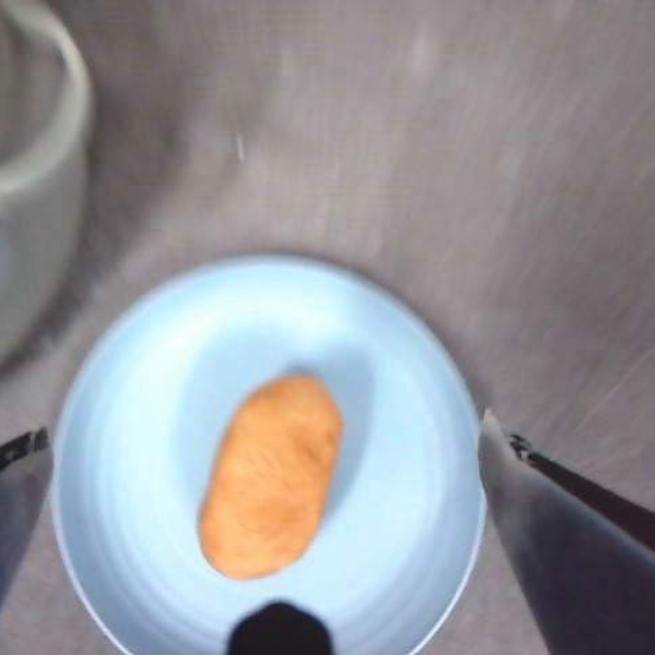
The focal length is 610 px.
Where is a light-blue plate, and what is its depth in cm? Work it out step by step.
Location: (138, 425)
Opposite edges: (268, 257), (268, 601)
Span in the image = 601 - 257 = 344 px
True span: about 16.6 cm
Depth = focal length * true span / span in the image = 610 * 16.6 / 344 = 29.4 cm
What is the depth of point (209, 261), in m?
0.33
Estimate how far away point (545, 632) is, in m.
0.11
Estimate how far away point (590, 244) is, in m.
0.33
